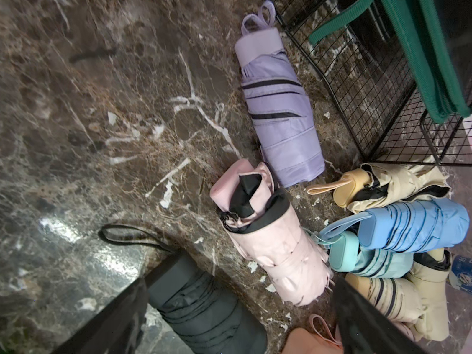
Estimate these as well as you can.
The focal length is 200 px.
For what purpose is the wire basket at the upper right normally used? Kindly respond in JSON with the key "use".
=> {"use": "holding or carrying items"}
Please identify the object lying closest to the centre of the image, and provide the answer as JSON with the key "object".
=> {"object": "folded pink umbrella"}
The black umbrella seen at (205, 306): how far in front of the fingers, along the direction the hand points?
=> The black umbrella seen at (205, 306) is 59 millimetres ahead.
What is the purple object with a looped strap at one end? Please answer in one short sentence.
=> It is a folded compact umbrella.
